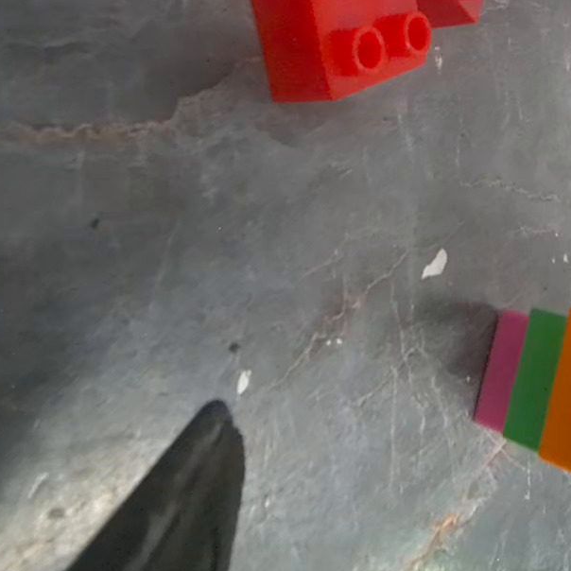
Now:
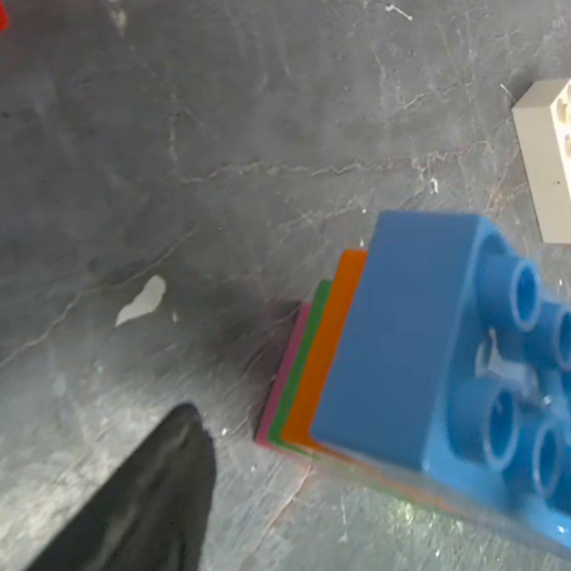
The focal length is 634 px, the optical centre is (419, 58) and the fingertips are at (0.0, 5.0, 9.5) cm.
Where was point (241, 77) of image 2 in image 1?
[495, 114]
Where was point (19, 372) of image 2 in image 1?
[378, 293]
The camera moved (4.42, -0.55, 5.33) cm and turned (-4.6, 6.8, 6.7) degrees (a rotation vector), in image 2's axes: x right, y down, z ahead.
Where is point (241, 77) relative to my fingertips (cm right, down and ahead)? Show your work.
Same point in image 1: (495, 114)
Lens distortion: small
Without the rotation = (495, 114) rotated by (4.6, -6.8, -6.7) degrees = (422, 58)
Disparity in x = 422 − 241 = 181 px
Pixels from centre = 422 − 419 = 3 px
Depth = (focal length × move right − pixels from centre × move ahead) / disparity = (634 × 4.42 − 3 × 5.33) / 181 = (2802.28 − 15.99) / 181 = 2786.29 / 181 = 15.4 cm
Right of the camera = (x − centre x) × depth / focal length = (241 − 419) × 15.4 / 634 = -4.3 cm
Down from the camera = (y − centre y) × depth / focal length = (77 − 58) × 15.4 / 634 = 0.5 cm
Offset = (right, down, depth) − fingertips = (-4.3, 0.5, 15.4) − (0.0, 5.0, 9.5) = (-4.3, -4.5, 5.9) cm
Between the fingers? no
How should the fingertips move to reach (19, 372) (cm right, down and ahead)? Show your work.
Same point in image 1: (378, 293)
Lens distortion: small
Without the rotation = (378, 293) rotated by (4.6, -6.8, -6.7) degrees = (328, 247)
Disparity in x = 328 − 19 = 309 px
Pixels from centre = 328 − 419 = -91 px
Depth = (focal length × move right − pixels from centre × move ahead) / disparity = (634 × 4.42 − (-91) × 5.33) / 309 = (2802.28 − (-485.03)) / 309 = 3287.31 / 309 = 10.6 cm
Right of the camera ≈ -6.7 cm
Down from the camera ≈ 4.9 cm
Offset = (right, down, depth) − fingertips = (-6.7, 4.9, 10.6) − (0.0, 5.0, 9.5) = (-6.7, -0.1, 1.1) cm
Between the fingers? no
